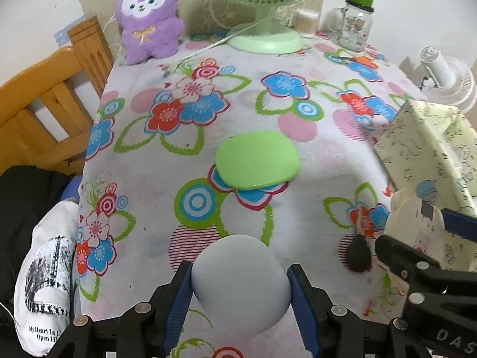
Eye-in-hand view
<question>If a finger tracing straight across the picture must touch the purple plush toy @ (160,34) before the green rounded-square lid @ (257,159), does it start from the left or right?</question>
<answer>Left.</answer>
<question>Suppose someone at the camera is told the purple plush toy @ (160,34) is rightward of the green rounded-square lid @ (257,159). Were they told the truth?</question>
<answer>No.</answer>
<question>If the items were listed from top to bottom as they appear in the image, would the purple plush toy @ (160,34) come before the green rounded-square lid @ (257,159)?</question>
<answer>Yes.</answer>
